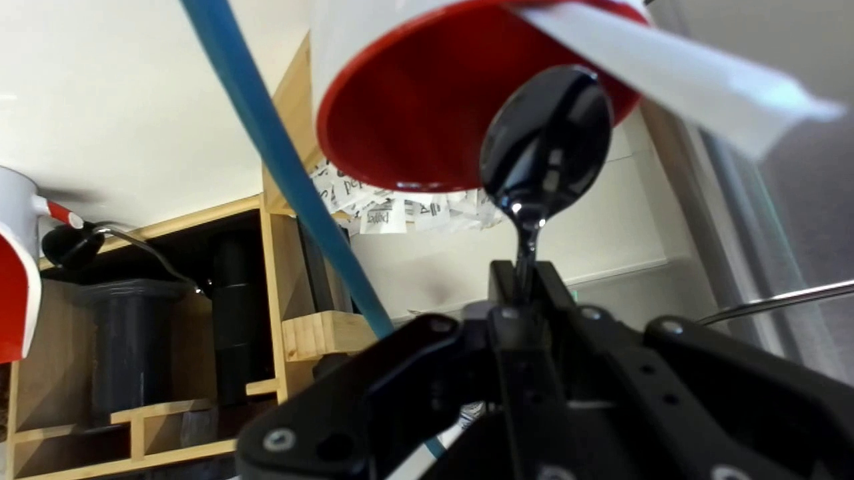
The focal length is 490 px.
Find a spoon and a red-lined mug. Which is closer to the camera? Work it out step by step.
Spoon: pixel (544, 151), depth ~ 13.0 cm
Red-lined mug: pixel (422, 62), depth ~ 15.8 cm
Comparison: 13.0 < 15.8
Closer: spoon
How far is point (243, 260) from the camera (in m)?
0.415
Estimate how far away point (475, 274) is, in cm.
45.2
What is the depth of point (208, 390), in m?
0.475
